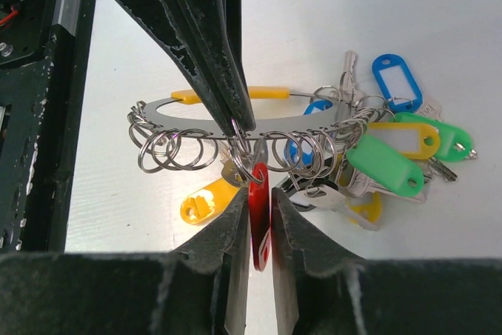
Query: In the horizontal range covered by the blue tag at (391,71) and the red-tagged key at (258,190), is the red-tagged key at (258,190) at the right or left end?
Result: left
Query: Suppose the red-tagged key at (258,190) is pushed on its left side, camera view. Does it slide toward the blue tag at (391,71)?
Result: yes
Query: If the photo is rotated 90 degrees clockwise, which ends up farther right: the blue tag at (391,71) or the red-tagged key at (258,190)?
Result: the blue tag
